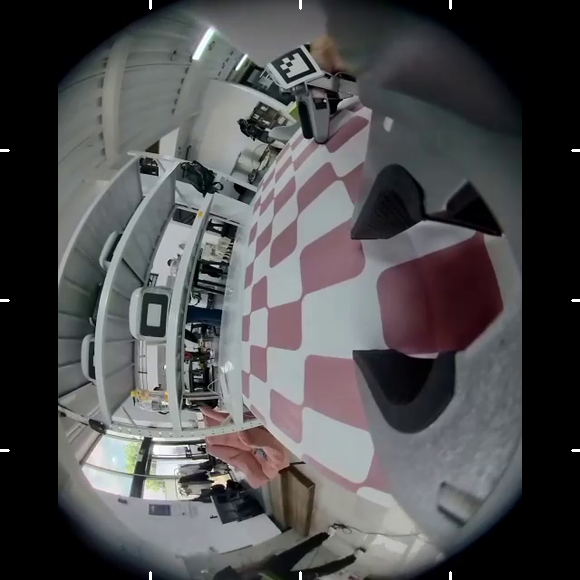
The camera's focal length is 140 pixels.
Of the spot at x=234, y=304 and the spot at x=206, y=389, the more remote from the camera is the spot at x=206, y=389.
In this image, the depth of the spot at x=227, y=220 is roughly 1574 mm.
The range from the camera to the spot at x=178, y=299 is 625 mm.
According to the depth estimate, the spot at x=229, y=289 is 1198 mm from the camera.
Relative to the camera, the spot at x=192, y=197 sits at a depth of 1218 mm.
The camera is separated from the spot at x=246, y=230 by 1197 mm.
